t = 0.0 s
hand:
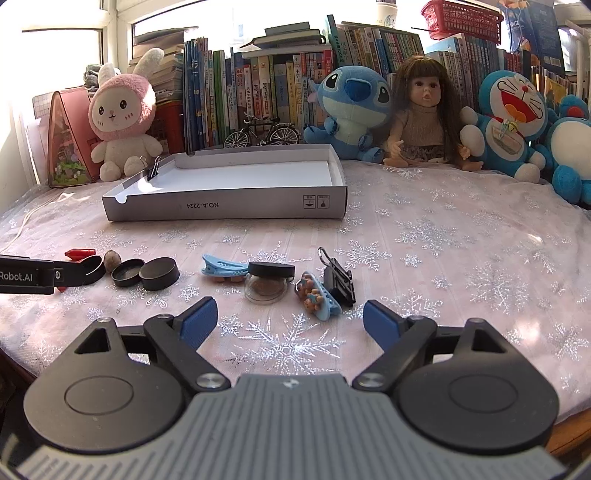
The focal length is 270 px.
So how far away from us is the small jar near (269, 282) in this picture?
0.186 m
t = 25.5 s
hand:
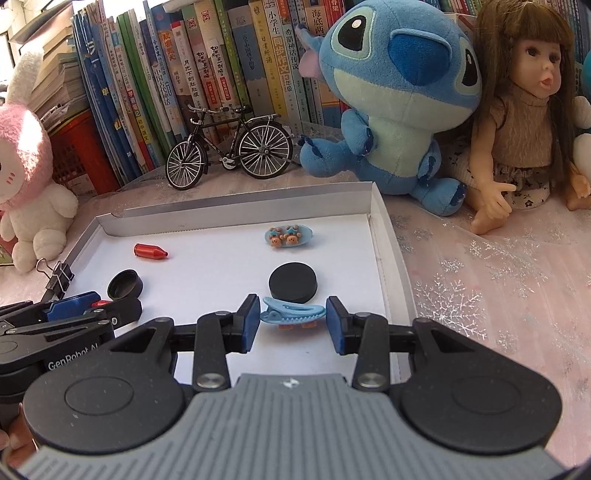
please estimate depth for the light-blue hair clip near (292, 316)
0.154 m
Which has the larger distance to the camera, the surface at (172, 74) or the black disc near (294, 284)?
the surface at (172, 74)
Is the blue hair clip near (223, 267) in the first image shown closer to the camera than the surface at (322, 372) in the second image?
no
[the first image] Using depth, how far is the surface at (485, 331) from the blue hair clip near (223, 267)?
0.176 m
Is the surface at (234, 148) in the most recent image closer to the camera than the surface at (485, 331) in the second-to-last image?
no
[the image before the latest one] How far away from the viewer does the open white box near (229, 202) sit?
0.282 m
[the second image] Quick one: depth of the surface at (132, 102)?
0.298 m
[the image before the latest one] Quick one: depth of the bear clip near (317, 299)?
0.167 m
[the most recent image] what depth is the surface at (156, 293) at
0.205 m
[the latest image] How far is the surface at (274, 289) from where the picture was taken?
0.188 m
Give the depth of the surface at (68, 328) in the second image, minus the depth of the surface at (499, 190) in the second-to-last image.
-0.243 m
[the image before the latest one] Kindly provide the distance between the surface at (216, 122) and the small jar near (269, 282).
0.547 m
